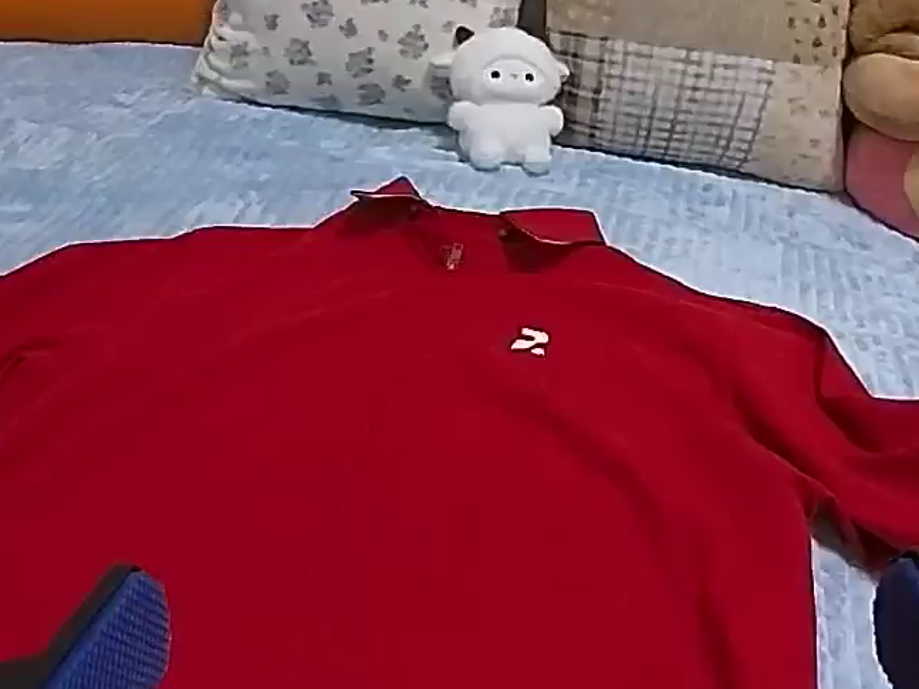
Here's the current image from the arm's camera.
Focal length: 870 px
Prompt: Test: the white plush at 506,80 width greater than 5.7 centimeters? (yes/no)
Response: yes

